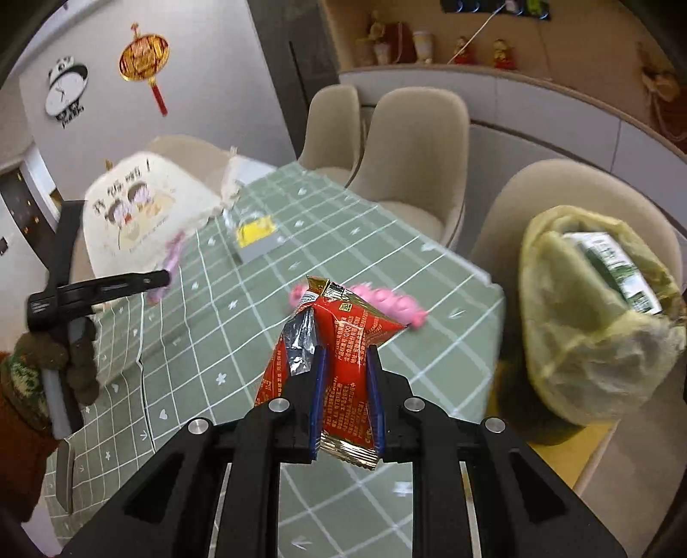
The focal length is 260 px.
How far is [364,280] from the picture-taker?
1.045ft

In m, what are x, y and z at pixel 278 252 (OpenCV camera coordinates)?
(-0.099, -0.055, 0.387)

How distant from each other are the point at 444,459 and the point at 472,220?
1137 millimetres

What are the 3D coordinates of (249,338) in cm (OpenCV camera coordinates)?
(-11.2, 5.8, 29.3)

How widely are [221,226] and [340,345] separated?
464 millimetres

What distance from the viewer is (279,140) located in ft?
6.170

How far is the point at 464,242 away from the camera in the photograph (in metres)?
1.131

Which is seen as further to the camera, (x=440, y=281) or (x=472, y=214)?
(x=472, y=214)

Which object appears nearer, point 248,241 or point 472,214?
point 248,241

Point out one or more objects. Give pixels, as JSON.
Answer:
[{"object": "yellow-green trash bag", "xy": [592, 326]}]

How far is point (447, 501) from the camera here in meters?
0.040

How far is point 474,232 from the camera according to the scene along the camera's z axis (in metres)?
1.043

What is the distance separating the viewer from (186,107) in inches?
50.84

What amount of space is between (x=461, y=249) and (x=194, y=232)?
110.7 cm

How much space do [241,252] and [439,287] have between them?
0.917 ft

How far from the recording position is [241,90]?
1451mm

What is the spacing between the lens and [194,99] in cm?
128.9

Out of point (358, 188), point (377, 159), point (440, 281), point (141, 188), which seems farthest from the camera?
point (358, 188)
